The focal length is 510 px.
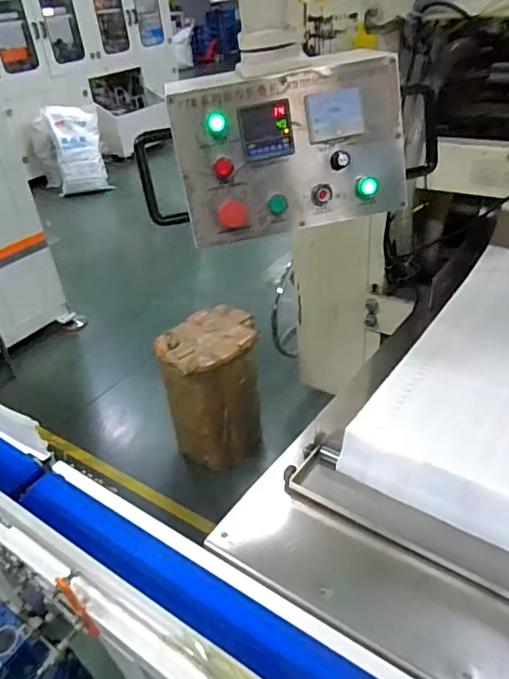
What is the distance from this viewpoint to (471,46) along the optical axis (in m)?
1.221

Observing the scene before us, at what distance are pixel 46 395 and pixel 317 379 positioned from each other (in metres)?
1.338

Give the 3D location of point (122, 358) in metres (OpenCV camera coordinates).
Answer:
(-0.673, 0.095, 2.626)

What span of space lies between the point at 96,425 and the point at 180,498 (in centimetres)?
63.9

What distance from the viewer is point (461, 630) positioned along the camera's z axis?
0.673m

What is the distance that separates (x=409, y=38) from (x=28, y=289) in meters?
2.063

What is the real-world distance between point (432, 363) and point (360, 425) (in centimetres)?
26.8

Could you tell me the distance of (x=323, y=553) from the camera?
804 millimetres

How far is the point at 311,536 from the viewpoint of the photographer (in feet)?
2.710

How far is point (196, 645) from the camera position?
614 mm

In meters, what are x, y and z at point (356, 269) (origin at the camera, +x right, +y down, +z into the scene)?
(0.307, -0.211, 1.556)

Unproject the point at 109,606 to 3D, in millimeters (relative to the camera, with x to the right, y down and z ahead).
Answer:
(-208, 382, 737)

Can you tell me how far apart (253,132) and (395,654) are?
0.737m

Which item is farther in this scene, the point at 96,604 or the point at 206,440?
the point at 206,440

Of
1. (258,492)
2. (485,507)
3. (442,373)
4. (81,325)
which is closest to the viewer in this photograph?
(485,507)

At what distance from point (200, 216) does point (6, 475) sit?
0.602 meters

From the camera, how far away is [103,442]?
88.87 inches

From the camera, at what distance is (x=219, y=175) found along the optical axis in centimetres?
74.6

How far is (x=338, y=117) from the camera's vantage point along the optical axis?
2.427ft

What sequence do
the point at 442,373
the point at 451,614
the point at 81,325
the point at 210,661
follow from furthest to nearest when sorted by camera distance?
the point at 81,325, the point at 442,373, the point at 451,614, the point at 210,661

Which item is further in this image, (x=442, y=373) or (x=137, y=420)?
(x=137, y=420)

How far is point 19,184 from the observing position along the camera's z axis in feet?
8.002

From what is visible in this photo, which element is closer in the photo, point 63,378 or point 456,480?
point 456,480
